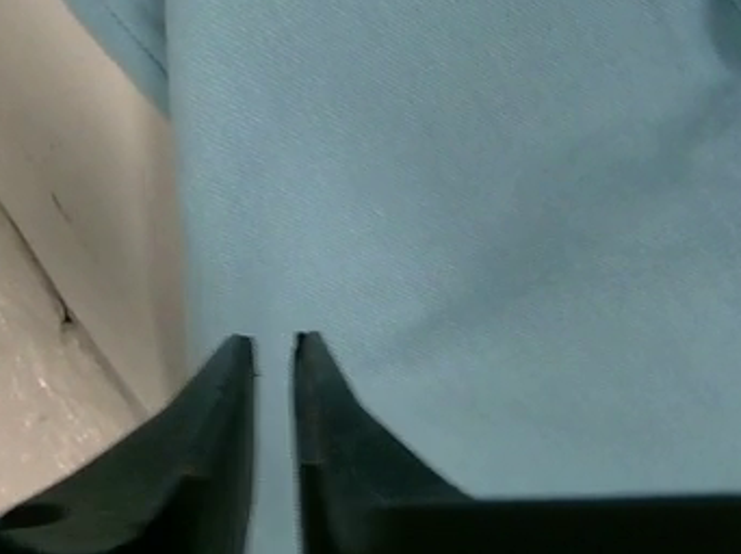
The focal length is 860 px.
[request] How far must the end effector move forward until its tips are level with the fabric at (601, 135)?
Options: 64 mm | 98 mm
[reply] 98 mm
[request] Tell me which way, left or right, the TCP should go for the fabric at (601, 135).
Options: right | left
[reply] right
